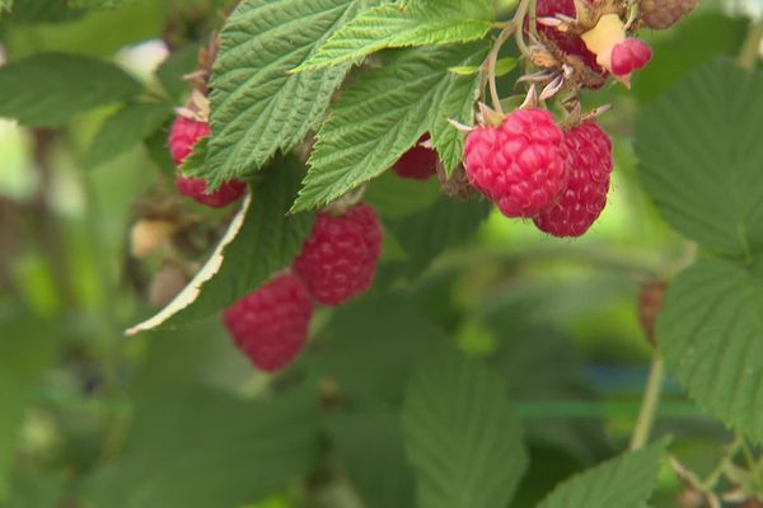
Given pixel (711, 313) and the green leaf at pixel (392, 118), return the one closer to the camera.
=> green leaf at pixel (392, 118)
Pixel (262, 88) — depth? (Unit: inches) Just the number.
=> 16.7
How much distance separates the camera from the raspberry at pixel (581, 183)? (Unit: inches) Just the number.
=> 16.3
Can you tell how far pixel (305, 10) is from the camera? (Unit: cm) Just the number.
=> 42.4
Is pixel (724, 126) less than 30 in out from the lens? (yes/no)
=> yes
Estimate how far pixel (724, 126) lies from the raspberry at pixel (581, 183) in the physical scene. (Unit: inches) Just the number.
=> 4.8
